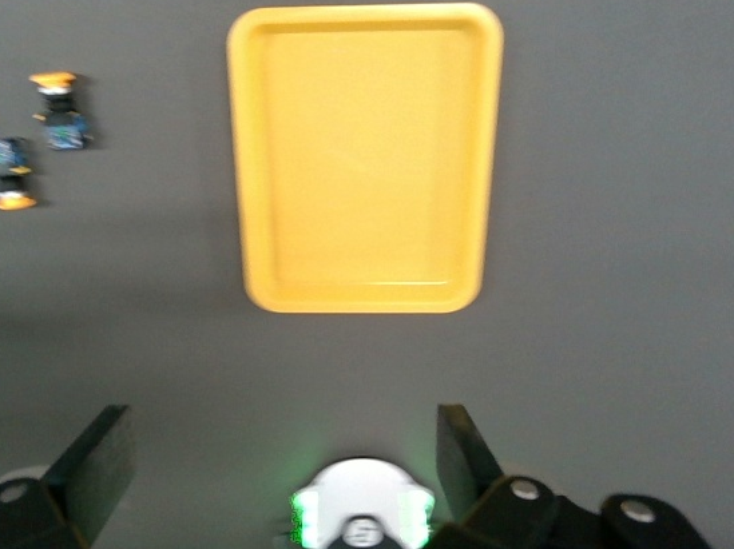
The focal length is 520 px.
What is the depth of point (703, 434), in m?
0.682
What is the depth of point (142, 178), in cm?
59.9
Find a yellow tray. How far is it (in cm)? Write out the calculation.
Location: (364, 104)
Endpoints: (365, 6), (365, 311)
Apparent span = 311 - 6 = 305 px
Actual span ~ 33.2 cm
Distance from the camera = focal length * actual span / apparent span = 520 * 33.2 / 305 = 56.6 cm
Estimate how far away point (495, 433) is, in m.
0.700
